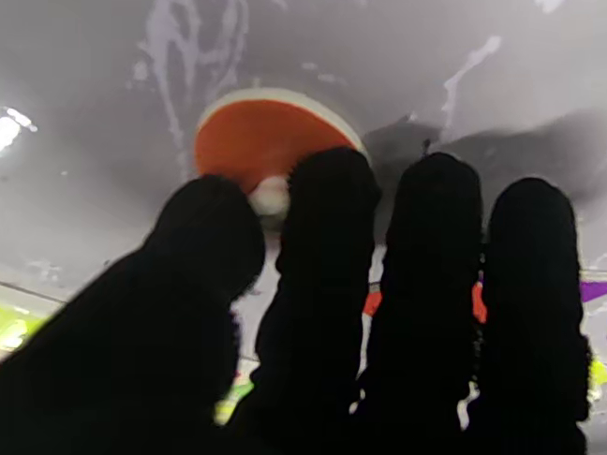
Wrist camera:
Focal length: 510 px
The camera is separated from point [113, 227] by 14.3 cm.
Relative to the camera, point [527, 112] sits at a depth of 9.4 cm.
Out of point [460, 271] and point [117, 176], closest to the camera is point [460, 271].
